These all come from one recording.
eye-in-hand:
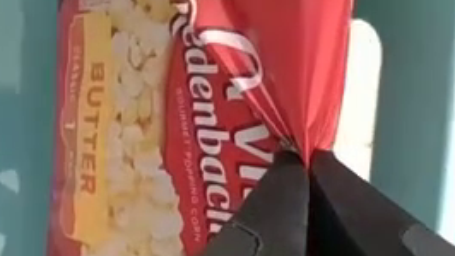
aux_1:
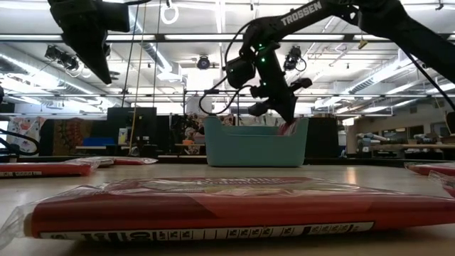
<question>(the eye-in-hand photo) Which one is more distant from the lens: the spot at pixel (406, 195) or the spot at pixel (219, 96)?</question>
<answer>the spot at pixel (406, 195)</answer>
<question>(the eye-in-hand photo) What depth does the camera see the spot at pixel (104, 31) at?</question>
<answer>~14.4 cm</answer>
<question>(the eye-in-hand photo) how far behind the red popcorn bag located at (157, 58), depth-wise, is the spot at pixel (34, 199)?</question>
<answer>~7.0 cm</answer>
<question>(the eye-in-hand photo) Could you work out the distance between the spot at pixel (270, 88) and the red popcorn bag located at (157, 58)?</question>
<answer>~3.4 cm</answer>
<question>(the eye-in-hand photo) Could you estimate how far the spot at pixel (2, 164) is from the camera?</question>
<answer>~19.3 cm</answer>
